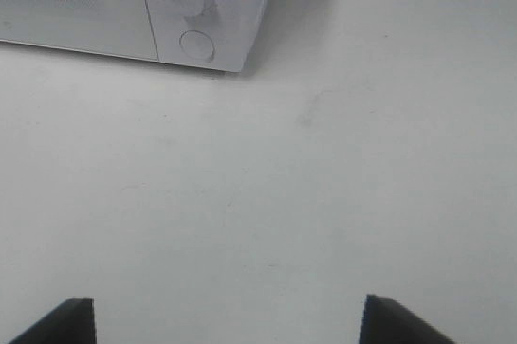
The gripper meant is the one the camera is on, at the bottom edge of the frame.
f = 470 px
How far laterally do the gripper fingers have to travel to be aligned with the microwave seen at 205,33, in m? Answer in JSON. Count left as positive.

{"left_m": 0.012}

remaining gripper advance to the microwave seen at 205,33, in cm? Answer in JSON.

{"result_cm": 39.9}

